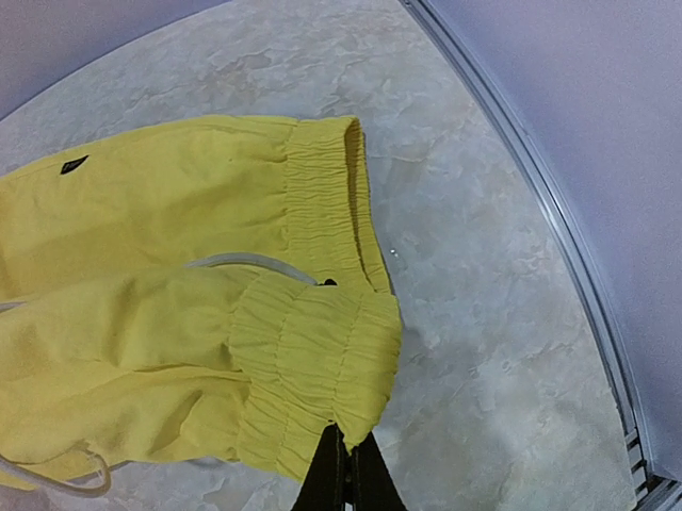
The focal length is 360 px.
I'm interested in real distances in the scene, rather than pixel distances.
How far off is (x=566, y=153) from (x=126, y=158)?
0.410 metres

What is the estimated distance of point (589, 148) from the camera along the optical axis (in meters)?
0.270

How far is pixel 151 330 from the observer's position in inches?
7.94

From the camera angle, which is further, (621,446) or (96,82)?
(96,82)

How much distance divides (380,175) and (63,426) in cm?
33.9

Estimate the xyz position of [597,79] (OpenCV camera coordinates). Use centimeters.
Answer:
(21.3, -14.6, 22.8)

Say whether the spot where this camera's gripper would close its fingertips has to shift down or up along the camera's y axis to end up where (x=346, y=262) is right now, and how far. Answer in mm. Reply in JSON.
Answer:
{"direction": "up", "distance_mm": 47}

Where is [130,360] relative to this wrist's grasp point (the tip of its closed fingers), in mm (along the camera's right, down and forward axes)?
(-140, 17, 110)

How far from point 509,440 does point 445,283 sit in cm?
13.8

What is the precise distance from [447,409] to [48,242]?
0.372 metres

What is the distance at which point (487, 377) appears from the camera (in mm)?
254

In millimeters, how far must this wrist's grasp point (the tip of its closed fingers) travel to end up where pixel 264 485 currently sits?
195

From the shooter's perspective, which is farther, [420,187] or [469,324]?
[420,187]

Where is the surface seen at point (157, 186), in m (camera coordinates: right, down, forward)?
(-0.147, -0.053, 0.259)

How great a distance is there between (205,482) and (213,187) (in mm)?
229

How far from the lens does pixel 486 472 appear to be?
23.3 centimetres

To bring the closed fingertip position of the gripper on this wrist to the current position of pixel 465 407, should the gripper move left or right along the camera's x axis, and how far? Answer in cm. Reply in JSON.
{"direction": "right", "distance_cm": 9.1}

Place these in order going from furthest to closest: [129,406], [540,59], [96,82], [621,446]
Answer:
1. [96,82]
2. [540,59]
3. [621,446]
4. [129,406]

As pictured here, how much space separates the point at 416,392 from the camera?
25.2cm

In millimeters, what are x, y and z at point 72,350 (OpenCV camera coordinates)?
(-196, 70, 207)

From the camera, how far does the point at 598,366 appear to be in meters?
0.253

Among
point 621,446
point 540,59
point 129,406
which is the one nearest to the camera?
point 129,406

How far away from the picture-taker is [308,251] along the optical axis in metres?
0.254

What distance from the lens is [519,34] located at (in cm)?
29.3

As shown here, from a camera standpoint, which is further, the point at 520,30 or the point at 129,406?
the point at 520,30

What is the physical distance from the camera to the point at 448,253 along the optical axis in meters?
0.280

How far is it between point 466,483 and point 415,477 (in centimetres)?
4.2
